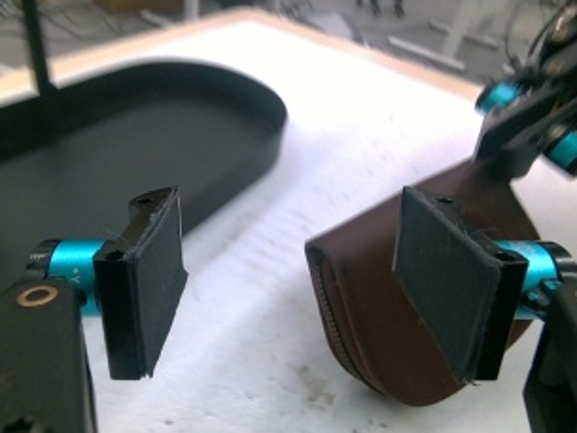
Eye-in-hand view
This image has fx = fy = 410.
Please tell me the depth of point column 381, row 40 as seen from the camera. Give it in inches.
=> 106.0 in
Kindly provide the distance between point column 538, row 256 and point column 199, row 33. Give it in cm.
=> 50.5 cm
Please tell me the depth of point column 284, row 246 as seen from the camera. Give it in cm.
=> 25.1 cm
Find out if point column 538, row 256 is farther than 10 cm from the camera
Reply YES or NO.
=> NO
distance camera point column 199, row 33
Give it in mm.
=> 501 mm
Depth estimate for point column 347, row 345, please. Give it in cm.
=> 16.6 cm
